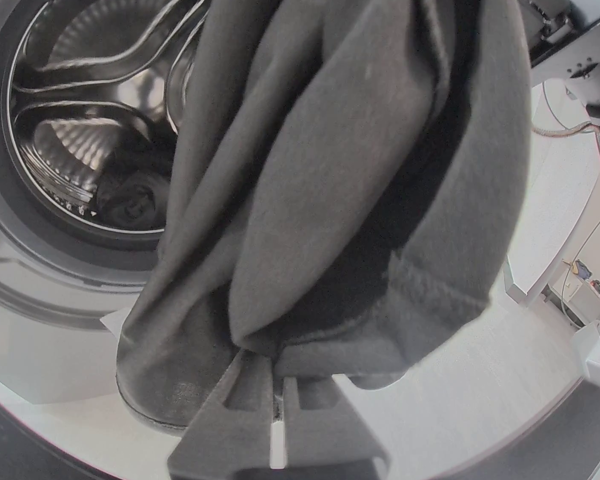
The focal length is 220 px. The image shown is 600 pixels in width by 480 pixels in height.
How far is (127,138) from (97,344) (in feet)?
1.147

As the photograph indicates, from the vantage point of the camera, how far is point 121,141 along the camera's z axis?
0.991 feet

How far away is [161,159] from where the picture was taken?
1.080 ft

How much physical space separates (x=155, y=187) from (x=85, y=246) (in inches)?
5.37

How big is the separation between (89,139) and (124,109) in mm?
91

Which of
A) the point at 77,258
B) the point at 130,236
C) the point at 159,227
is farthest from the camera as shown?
the point at 159,227

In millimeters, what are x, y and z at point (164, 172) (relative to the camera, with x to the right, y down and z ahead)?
(-232, -112, 322)

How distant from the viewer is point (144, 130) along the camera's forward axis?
0.314 metres

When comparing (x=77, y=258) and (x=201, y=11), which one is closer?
(x=77, y=258)

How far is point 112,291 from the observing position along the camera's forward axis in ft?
0.568

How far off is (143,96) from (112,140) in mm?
103

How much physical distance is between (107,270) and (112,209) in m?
0.111

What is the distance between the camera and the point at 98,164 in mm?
297

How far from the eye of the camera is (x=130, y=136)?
0.307 meters

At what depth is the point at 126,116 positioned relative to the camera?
278 mm

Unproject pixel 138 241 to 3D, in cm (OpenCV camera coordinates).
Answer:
(-19.1, 0.7, 22.2)

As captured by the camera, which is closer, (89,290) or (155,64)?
(89,290)

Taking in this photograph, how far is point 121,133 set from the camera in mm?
293

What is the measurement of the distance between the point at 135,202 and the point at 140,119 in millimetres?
190

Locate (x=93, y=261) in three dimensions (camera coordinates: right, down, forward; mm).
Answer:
(-190, 27, 154)

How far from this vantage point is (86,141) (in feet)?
0.851

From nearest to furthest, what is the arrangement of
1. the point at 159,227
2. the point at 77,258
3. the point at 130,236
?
the point at 77,258, the point at 130,236, the point at 159,227
